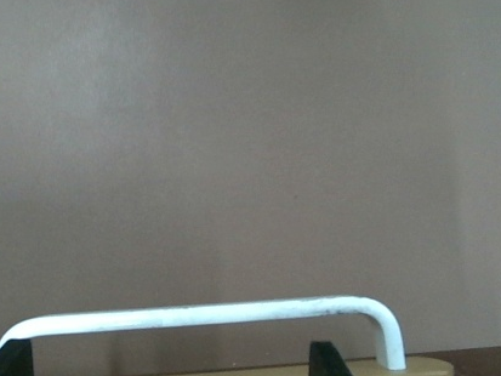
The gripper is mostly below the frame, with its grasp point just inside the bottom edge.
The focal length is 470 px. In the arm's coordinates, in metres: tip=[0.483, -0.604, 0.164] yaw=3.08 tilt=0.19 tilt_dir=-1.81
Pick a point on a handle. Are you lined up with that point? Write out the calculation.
Handle: at (208, 314)
Spot straight below the gripper: (178, 300)
Error right in the image ≈ 0.014 m
Error up in the image ≈ 0.010 m, after correcting for the viewing angle (in raw pixels, the point is below the landing spot)
Image right, in the arm's axes = (cos(yaw), sin(yaw)) = (cos(3.08), sin(3.08)) = (-0.998, 0.062)
Image up, in the arm's axes = (-sin(yaw), cos(yaw)) = (-0.062, -0.998)
Move = error right · image right + error up · image up = 0.014 · (-0.998, 0.062) + 0.010 · (-0.062, -0.998) = (-0.015, -0.009) m
Goal = tip + move = (0.483, -0.604) + (-0.015, -0.009) = (0.468, -0.613) m
Length of the move = √((-0.015)² + (-0.009)²) = 0.017 m
Lined up (within 0.02 m)? 0.017 < 0.02, so yes
